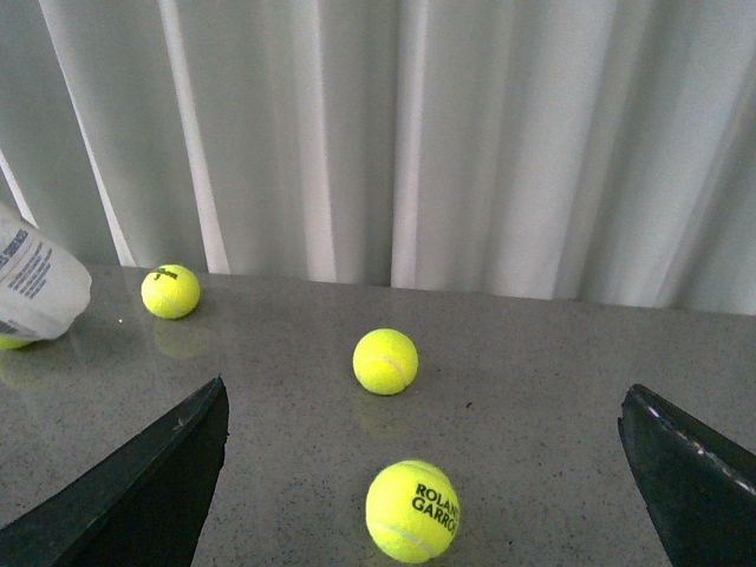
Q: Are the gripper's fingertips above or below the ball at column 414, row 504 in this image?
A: Above
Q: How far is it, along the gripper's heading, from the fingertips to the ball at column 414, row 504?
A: Roughly 11.9 cm
